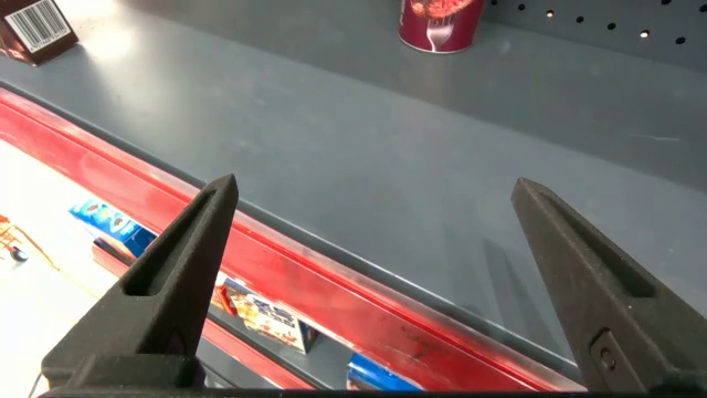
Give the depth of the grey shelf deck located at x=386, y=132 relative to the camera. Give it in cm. about 22.8 centimeters
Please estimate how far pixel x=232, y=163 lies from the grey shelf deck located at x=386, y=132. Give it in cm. about 9.6 centimeters
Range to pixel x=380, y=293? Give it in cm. about 16.5 centimeters
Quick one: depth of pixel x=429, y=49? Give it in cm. about 28.9 centimeters
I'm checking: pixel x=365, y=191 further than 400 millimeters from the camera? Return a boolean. false
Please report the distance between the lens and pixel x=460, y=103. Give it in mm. about 245 millimeters
